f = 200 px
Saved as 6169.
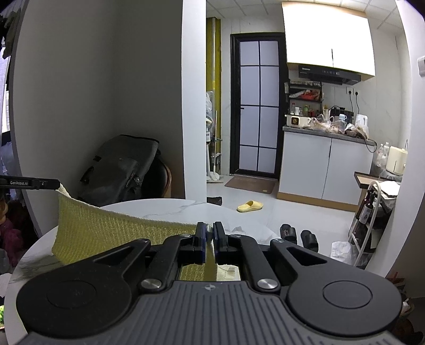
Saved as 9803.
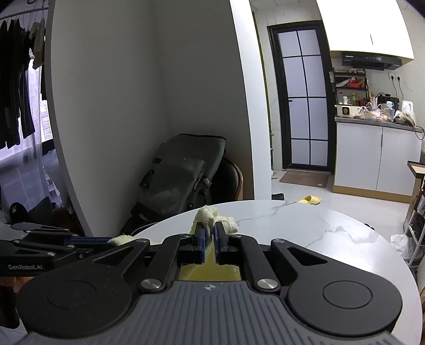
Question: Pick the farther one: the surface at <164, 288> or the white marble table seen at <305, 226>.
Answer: The white marble table seen at <305, 226>, it's more distant.

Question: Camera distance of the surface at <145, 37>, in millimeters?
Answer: Roughly 807 millimeters from the viewpoint.

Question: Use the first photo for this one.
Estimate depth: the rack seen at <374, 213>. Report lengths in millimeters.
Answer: I'd say 814 millimeters.

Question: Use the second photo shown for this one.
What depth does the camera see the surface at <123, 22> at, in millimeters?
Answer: Its depth is about 682 millimeters.

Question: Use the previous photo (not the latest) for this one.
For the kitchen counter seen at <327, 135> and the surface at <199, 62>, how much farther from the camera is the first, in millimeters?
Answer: The kitchen counter seen at <327, 135> sits 701 millimeters further back.

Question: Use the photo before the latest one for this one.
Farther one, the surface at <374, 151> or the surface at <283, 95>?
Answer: The surface at <283, 95> is more distant.

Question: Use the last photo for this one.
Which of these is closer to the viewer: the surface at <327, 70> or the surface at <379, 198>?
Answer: Pretty sure it's the surface at <379, 198>.

